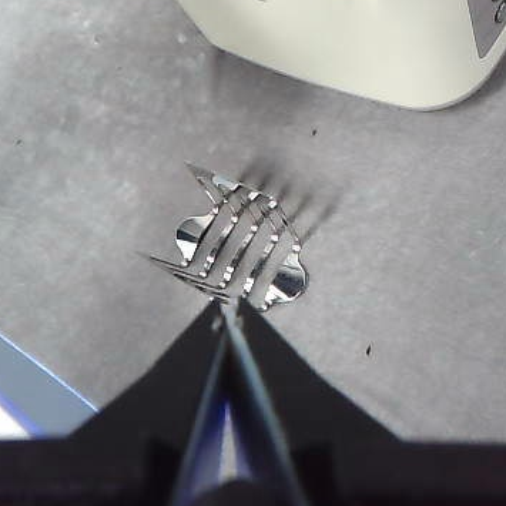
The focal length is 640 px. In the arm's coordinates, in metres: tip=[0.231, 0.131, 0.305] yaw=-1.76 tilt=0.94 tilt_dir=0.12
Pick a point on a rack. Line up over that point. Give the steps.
Rack: at (240, 243)
Going straight down, the gripper lands at: (424, 480)
Offset right in the picture ~ -0.108 m
Offset up in the picture ~ 0.159 m
Picture right, in the arm's axes = (cos(yaw), sin(yaw)) = (cos(-1.76), sin(-1.76)) = (-0.188, -0.982)
Picture up, in the arm's axes = (-sin(yaw), cos(yaw)) = (0.982, -0.188)
Move = offset right * picture right + offset up * picture up = -0.108 * (-0.188, -0.982) + 0.159 * (0.982, -0.188) = (0.176, 0.076) m
Goal = tip + move = (0.231, 0.131) + (0.176, 0.076) = (0.407, 0.207) m
Distance to move = sqrt(0.176**2 + 0.076**2) = 0.192 m
Lined up before the move (within 0.02 m)? 0.192 >= 0.02, so no
